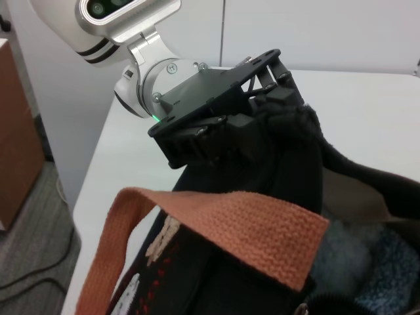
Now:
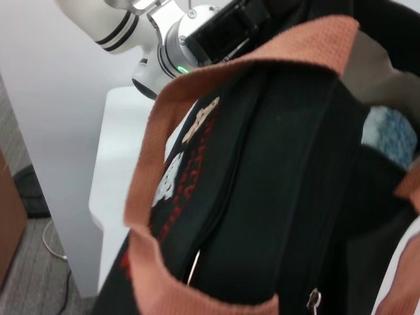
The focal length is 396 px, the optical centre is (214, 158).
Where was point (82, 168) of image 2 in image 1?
[92, 138]
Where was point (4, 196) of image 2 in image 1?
[23, 138]
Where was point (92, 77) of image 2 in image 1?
hidden
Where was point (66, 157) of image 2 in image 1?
[77, 124]
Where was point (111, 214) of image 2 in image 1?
[92, 226]
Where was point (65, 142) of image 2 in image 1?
[77, 109]
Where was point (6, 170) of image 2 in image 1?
[28, 112]
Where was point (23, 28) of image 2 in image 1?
out of view
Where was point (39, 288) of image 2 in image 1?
[45, 233]
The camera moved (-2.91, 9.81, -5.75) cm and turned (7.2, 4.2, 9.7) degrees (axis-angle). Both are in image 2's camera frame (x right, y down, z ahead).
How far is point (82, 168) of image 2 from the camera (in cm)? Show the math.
Match in image 1: (92, 138)
Lens distortion: small
Without the rotation = (92, 138) rotated by (-7.2, -4.2, -9.7) degrees = (61, 212)
Disparity in y = 212 - 168 = 44 px
Pixels from centre = 212 - 158 = 54 px
Depth = (focal length × move down - pixels from centre × move ahead) / disparity = (396 × 9.81 - 54 × (-5.75)) / 44 = (3884.76 - (-310.5)) / 44 = 4195.26 / 44 = 95.3 cm
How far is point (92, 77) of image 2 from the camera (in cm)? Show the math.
Match in image 1: hidden, so can't triangulate
Depth by eye ≈ 83.7 cm
